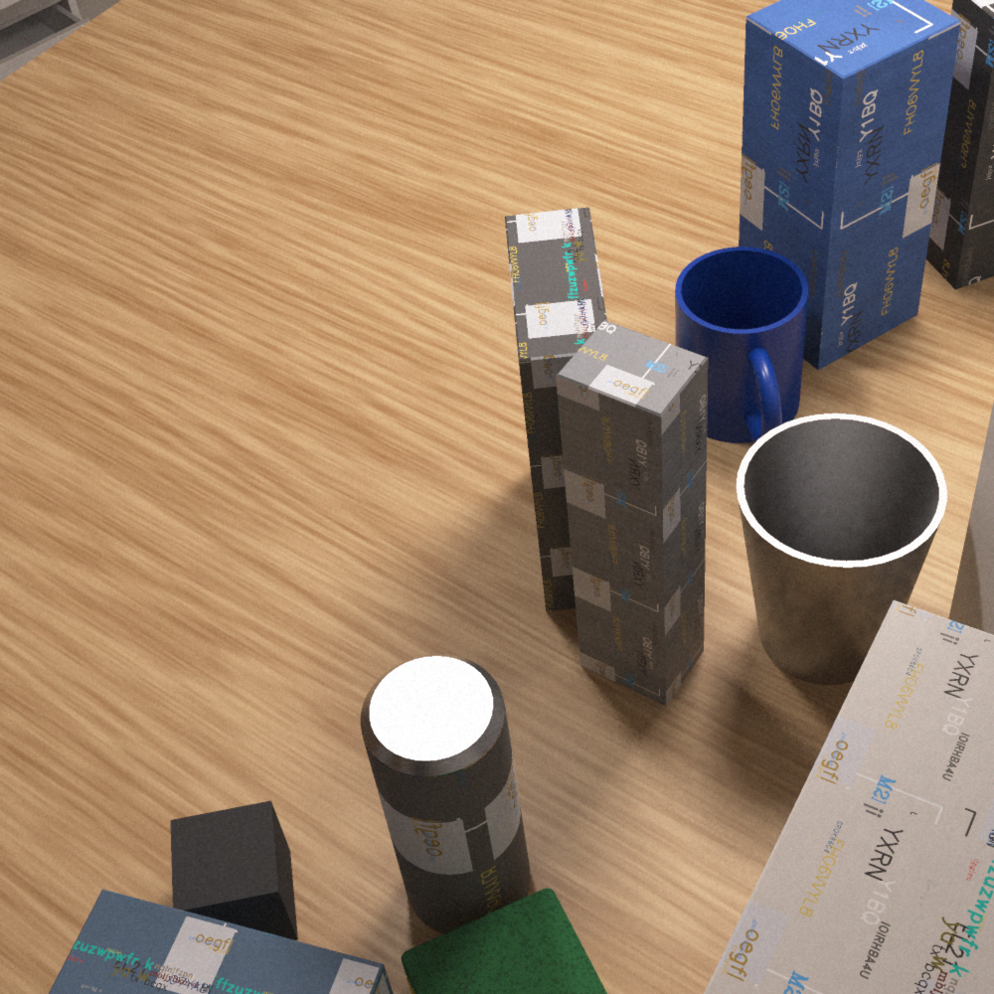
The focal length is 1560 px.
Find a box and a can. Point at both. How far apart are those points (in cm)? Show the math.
Box: at (636, 505), depth: about 62.0 cm
Can: at (447, 787), depth: about 55.6 cm
Gap across the image: about 12.4 cm
Depth gap = 62.0 - 55.6 = 6.4 cm
Straight-line distance = sqrt(gap across the image^2 + depth gap^2) = sqrt(12.4^2 + 6.4^2) = 14.0 cm
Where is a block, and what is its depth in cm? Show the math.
Location: (235, 869)
Edge pixels: (172, 879), (291, 869)
Apparent size = sqrt((291 - 172)^2 + (879 - 869)^2) = 119 px
Physical size: about 5.2 cm
Distance from the camera = focal length * physical size / apparent size = 1560 * 5.2 / 119 = 68.2 cm
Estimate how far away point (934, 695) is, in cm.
36.2
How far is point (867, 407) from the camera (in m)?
0.829
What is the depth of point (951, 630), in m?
0.374
